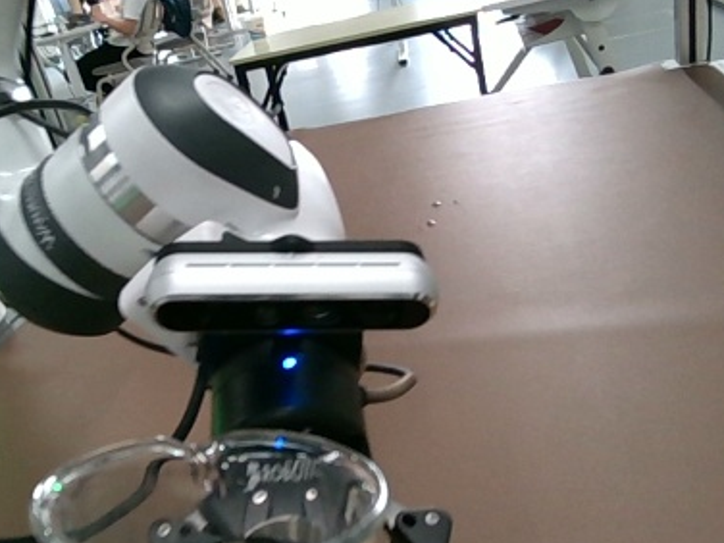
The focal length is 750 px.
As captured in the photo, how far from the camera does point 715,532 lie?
0.44 meters

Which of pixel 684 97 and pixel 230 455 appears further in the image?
pixel 684 97

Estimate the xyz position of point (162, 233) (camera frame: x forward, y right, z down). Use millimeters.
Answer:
(299, -81, -15)

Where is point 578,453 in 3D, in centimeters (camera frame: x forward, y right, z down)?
(52.1, 14.7, 12.4)

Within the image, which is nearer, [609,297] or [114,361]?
[609,297]

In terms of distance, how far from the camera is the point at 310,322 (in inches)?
9.14

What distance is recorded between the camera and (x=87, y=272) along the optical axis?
31.5 centimetres

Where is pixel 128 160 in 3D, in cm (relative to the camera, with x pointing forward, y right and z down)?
(29.2, -9.4, -4.4)

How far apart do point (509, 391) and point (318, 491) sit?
0.48 m

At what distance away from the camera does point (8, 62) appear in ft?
1.26

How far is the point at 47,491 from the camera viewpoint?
10.9 centimetres

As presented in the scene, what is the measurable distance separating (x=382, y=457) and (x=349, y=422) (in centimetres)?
33.9

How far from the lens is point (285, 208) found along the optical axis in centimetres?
30.4

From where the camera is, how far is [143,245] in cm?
30.4

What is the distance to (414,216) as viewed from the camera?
934mm

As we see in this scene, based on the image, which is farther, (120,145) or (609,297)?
(609,297)

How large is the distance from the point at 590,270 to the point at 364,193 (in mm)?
391

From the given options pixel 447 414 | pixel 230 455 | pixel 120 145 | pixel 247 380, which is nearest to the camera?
pixel 230 455

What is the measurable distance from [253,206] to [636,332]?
439mm

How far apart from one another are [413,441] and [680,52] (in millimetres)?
982

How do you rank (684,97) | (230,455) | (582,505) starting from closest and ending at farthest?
(230,455)
(582,505)
(684,97)

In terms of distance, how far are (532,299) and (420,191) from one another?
1.113ft

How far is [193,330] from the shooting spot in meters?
0.23
